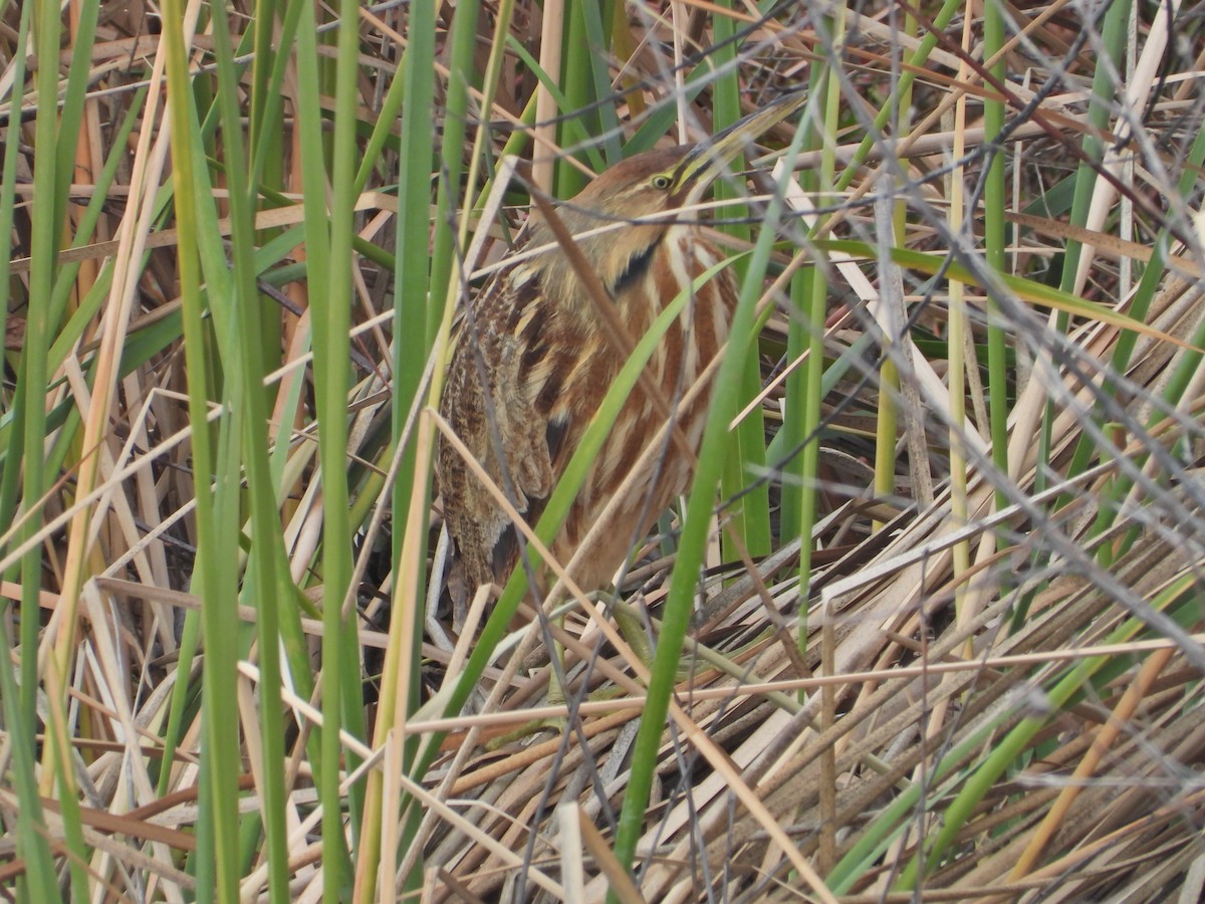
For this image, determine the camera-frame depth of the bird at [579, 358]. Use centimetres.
It's 117.3 centimetres away.
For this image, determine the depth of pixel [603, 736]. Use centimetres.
It's 104.6 centimetres away.
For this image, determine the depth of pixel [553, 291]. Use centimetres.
It's 119.2 centimetres away.
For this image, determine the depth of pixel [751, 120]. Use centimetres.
It's 107.8 centimetres away.
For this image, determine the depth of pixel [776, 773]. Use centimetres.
It's 89.3 centimetres away.
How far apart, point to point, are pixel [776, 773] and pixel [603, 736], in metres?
Looks like 0.170 metres.
